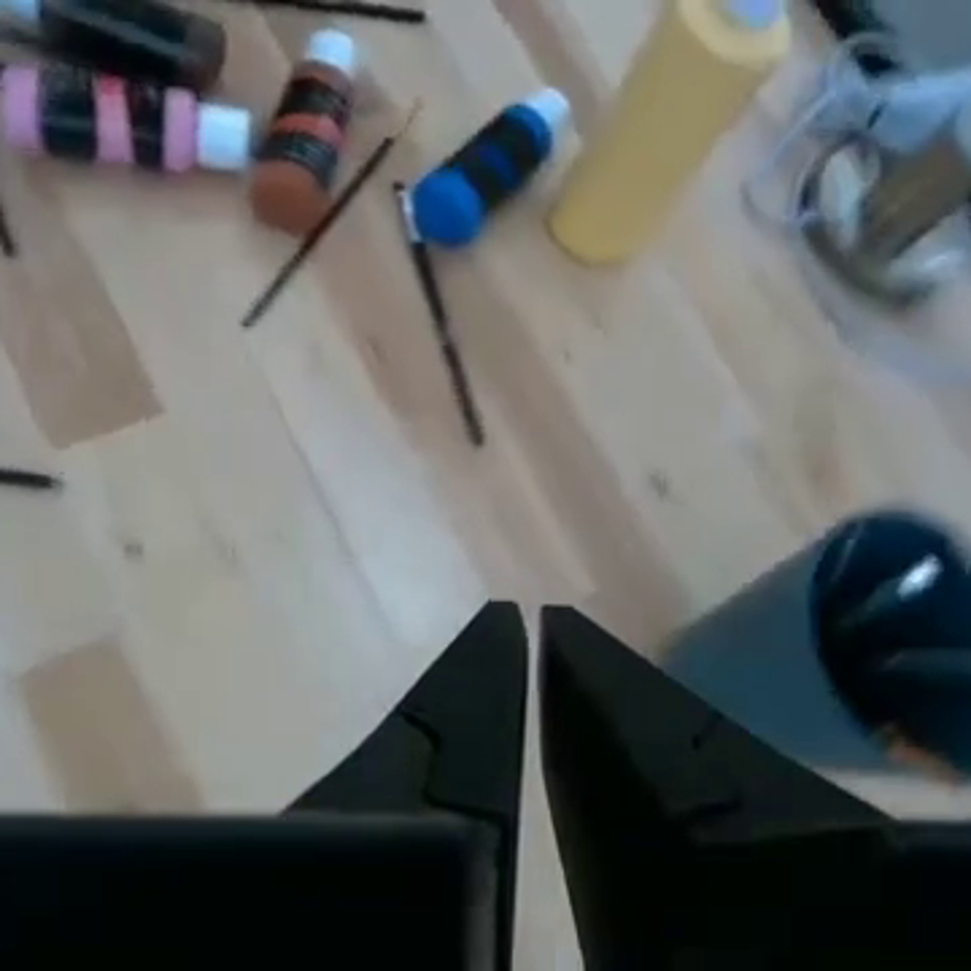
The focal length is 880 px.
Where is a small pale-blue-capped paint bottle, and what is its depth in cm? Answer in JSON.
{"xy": [497, 160], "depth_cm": 41.1}
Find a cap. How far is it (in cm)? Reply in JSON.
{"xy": [222, 122], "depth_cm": 37.8}
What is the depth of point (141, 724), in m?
0.313
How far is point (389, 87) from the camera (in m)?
0.449
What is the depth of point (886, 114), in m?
0.507
